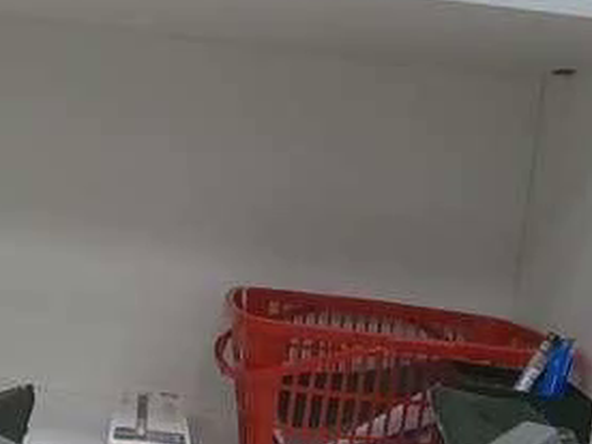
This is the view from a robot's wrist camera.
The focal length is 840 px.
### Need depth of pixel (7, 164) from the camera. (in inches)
Maybe 28.2 inches.

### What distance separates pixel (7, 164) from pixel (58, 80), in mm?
They're about 87 millimetres apart.

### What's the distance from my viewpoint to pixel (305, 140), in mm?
Roughly 741 millimetres from the viewpoint.

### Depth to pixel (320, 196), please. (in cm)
Estimated at 74.6 centimetres.

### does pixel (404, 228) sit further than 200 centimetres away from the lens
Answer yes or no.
no

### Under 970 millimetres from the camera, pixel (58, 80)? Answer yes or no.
yes

